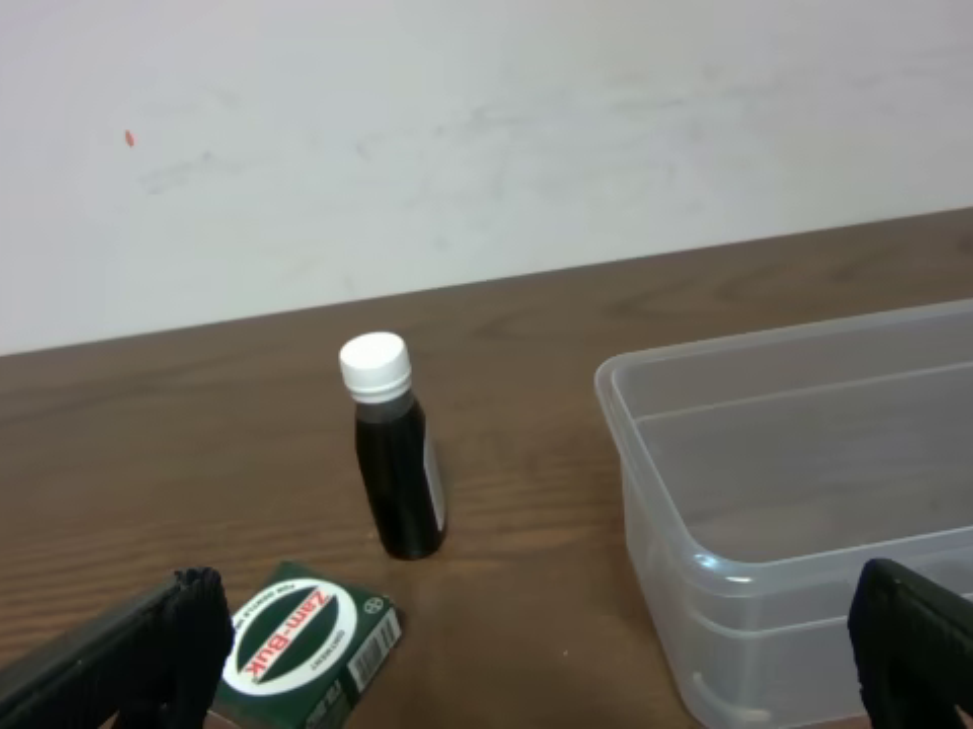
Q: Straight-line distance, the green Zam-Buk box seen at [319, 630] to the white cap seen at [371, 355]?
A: The segment joining the green Zam-Buk box seen at [319, 630] and the white cap seen at [371, 355] has a length of 12.1 cm.
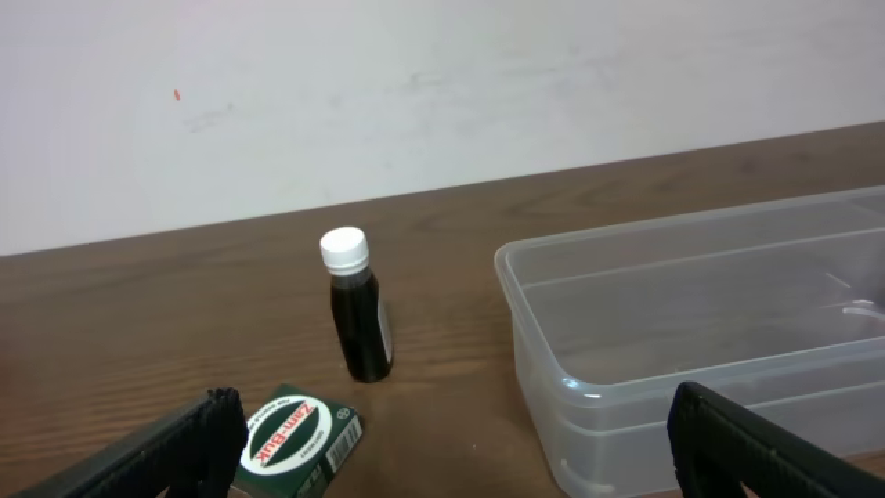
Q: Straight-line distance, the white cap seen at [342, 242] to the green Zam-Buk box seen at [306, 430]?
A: The segment joining the white cap seen at [342, 242] and the green Zam-Buk box seen at [306, 430] has a length of 12.1 cm.
